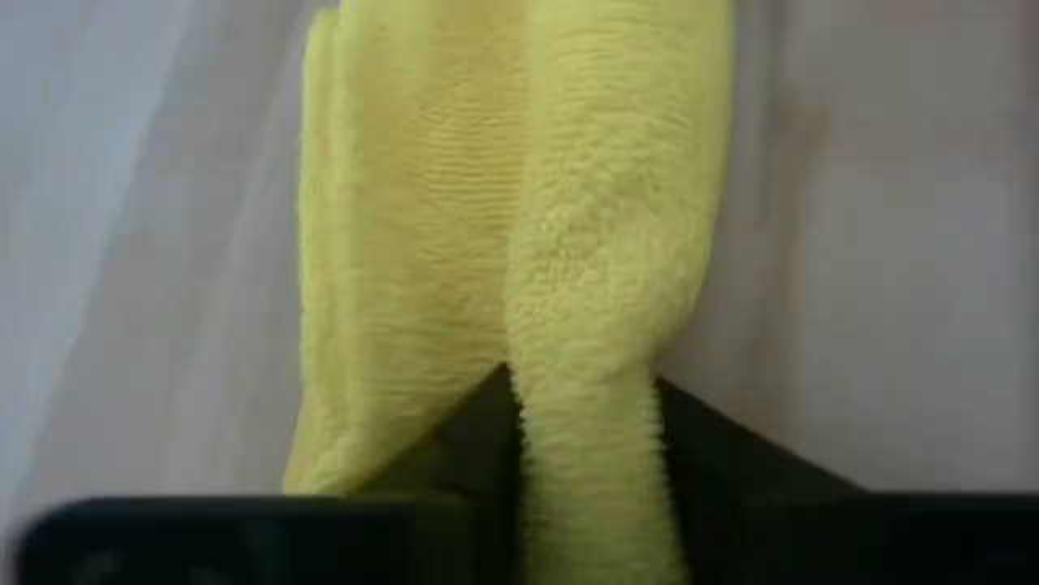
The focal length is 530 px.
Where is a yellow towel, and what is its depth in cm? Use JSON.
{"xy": [586, 366], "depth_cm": 8.4}
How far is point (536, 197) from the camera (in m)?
0.09
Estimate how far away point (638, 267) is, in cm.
8.7
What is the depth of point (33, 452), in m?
0.15
